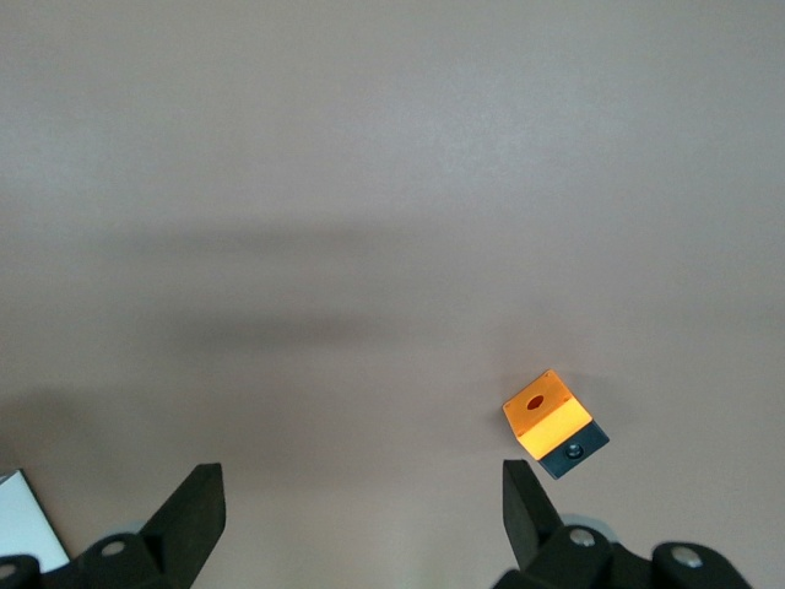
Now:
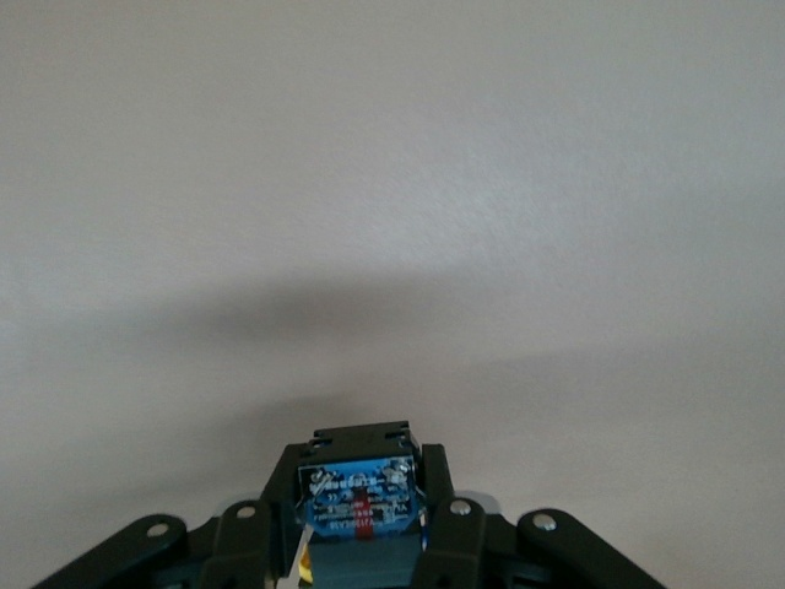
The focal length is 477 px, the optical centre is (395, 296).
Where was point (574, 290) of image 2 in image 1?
[527, 165]
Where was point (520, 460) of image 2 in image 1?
[485, 246]
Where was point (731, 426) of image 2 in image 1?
[590, 247]
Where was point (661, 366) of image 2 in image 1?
[562, 211]
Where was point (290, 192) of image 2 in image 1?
[397, 91]
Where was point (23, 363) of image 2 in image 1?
[252, 157]
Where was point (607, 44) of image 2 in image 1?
[568, 41]
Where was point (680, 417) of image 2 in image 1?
[566, 239]
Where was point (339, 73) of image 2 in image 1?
[431, 33]
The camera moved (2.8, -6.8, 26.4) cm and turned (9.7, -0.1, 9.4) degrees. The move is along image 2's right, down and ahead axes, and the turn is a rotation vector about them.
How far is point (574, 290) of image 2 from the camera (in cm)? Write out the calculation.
Same point in image 1: (527, 165)
Lens distortion: small
Without the rotation = (527, 165) rotated by (-9.7, 0.1, -9.4) degrees = (507, 229)
Shift in x = 507 − 574 = -67 px
Pixels from centre = 507 − 395 = 112 px
Depth = (focal length × move right − pixels from centre × move ahead) / shift = (477 × 2.8 − 112 × 26.4) / (-67) = (1335.6 − 2956.8) / (-67) = -1621.2 / (-67) = 24.2 cm
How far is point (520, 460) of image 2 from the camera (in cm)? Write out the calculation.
Same point in image 1: (485, 246)
Lens distortion: small
Without the rotation = (485, 246) rotated by (-9.7, 0.1, -9.4) degrees = (483, 313)
Shift in y = 313 − 460 = -147 px
Pixels from centre = 313 − 296 = 17 px
Depth = (focal length × move down − pixels from centre × move ahead) / shift = (477 × (-6.8) − 17 × 26.4) / (-147) = (-3243.6 − 448.8) / (-147) = -3692.4 / (-147) = 25.1 cm
